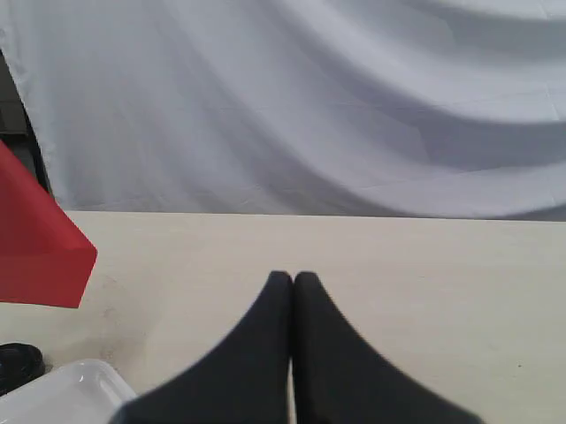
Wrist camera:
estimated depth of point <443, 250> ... 60 centimeters
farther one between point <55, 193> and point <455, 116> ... point <55, 193>
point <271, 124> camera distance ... 110 centimeters
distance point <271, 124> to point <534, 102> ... 64 centimeters
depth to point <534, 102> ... 106 centimeters
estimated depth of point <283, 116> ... 109 centimeters
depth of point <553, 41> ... 100 centimeters
